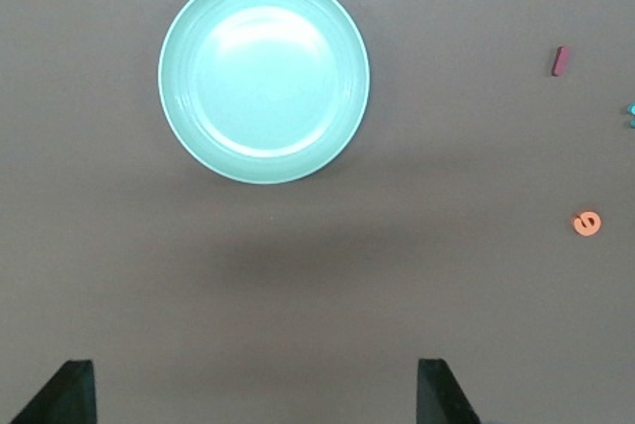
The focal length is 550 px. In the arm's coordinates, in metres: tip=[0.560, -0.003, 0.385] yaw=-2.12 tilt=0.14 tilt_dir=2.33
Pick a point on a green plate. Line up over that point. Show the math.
Green plate: pixel (264, 67)
Where the gripper would land: (295, 141)
Gap right in the picture ≈ -0.028 m
Gap up in the picture ≈ 0.073 m
Picture right, in the arm's axes = (cos(yaw), sin(yaw)) = (cos(-2.12), sin(-2.12)) = (-0.522, -0.853)
Picture up, in the arm's axes = (-sin(yaw), cos(yaw)) = (0.853, -0.522)
Move = gap right × picture right + gap up × picture up = -0.028 × (-0.522, -0.853) + 0.073 × (0.853, -0.522) = (0.077, -0.014) m
Goal = tip + move = (0.560, -0.003) + (0.077, -0.014) = (0.637, -0.017) m
Length of the move = √(0.077² + (-0.014)²) = 0.078 m
Lined up already (within 0.02 m)? 0.078 ≥ 0.02, so no
